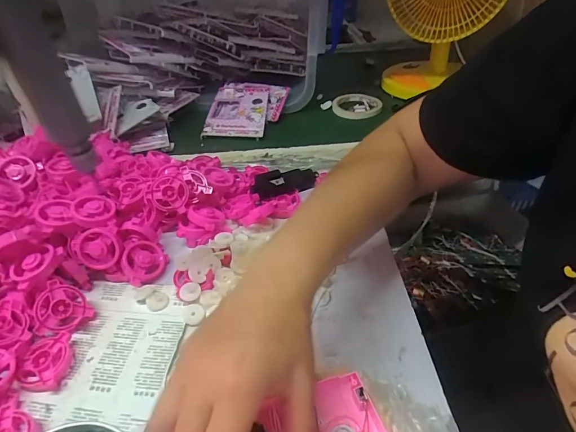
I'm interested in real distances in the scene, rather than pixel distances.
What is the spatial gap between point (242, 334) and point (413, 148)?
0.230 meters

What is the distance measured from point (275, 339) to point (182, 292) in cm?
21.5

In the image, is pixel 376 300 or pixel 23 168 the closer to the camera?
pixel 376 300

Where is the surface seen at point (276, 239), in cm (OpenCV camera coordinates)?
(-0.9, 1.8, 28.3)

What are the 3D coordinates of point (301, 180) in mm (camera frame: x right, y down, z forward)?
(20, -52, 547)

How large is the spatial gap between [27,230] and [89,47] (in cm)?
47.1

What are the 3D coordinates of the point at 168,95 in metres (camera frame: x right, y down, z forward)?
(-0.229, -0.231, 0.704)

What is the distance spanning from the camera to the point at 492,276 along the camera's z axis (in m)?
0.685

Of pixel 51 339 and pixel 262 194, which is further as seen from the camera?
pixel 262 194

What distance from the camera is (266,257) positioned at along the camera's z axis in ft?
0.876

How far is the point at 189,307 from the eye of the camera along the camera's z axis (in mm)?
401

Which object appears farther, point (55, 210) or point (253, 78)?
point (253, 78)

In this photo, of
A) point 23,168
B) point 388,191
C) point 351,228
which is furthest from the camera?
point 23,168

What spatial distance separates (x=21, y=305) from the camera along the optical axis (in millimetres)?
387

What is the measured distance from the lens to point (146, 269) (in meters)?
0.441

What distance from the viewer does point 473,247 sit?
2.498ft

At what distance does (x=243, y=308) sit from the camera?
0.232 metres

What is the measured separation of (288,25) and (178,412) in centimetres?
79.7

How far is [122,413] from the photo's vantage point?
1.079ft

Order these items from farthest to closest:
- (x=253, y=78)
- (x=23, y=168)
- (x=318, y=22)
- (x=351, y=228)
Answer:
(x=253, y=78), (x=318, y=22), (x=23, y=168), (x=351, y=228)

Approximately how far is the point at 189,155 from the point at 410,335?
45.4 cm

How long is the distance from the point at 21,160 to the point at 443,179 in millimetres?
532

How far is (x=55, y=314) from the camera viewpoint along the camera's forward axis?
1.273ft
